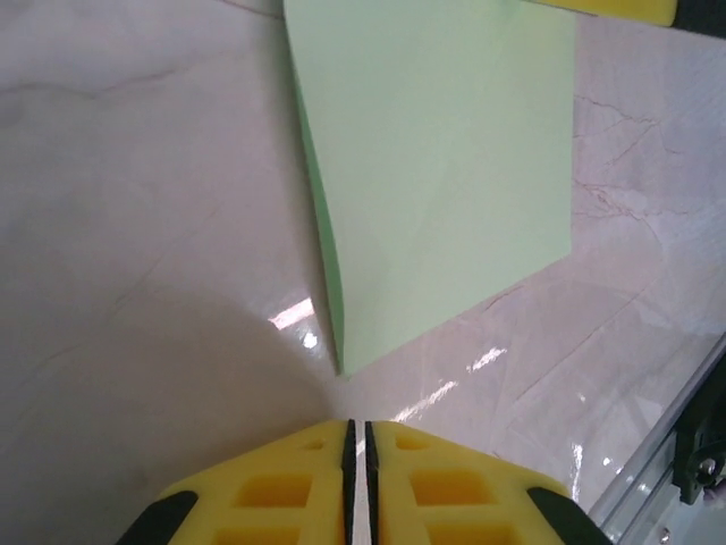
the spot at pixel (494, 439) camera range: 14 centimeters
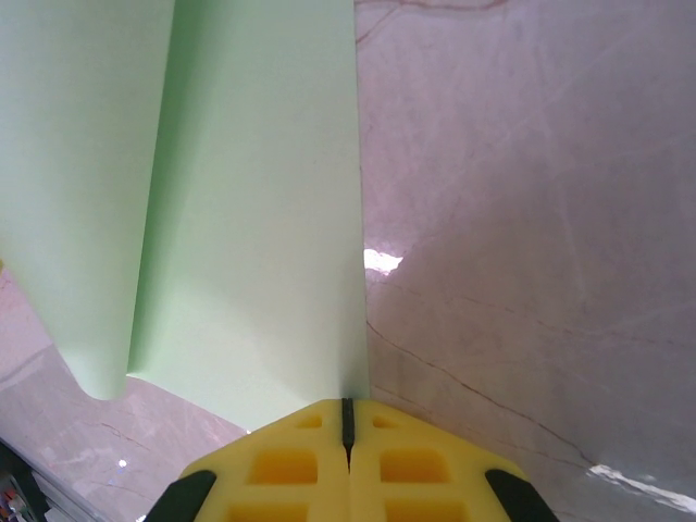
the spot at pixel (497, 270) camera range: 6 centimeters
